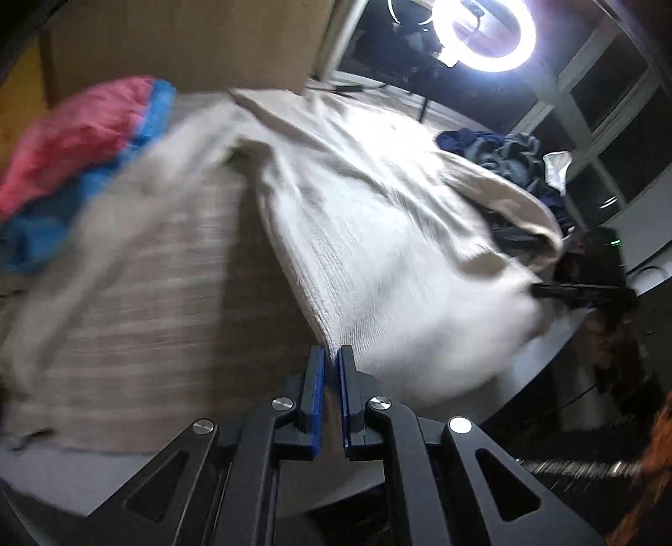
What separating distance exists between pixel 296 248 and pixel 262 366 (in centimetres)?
8.8

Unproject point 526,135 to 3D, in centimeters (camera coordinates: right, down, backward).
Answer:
(36.7, -27.9, -32.4)

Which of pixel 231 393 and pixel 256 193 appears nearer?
pixel 231 393

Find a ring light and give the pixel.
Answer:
(482,33)

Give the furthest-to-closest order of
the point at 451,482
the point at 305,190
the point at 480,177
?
1. the point at 480,177
2. the point at 305,190
3. the point at 451,482

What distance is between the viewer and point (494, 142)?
35.5 centimetres

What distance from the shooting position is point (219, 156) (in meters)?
0.237

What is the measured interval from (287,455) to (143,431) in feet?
0.505

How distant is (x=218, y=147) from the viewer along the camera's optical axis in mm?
240

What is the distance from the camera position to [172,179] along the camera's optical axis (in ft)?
0.664

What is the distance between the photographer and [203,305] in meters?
0.178

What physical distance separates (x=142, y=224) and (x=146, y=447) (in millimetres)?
181

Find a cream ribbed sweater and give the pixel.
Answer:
[378,234]

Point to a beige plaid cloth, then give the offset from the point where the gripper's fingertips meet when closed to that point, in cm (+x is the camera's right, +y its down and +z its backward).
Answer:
(159, 303), offset (-13.3, -1.9, -3.6)

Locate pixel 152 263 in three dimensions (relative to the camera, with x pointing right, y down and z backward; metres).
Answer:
(-0.146, -0.015, -0.171)

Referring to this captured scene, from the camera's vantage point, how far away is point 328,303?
0.151m

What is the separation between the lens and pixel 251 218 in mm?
212

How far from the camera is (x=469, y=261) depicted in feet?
0.826

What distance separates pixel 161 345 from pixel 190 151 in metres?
0.204

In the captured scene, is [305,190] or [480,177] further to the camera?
[480,177]
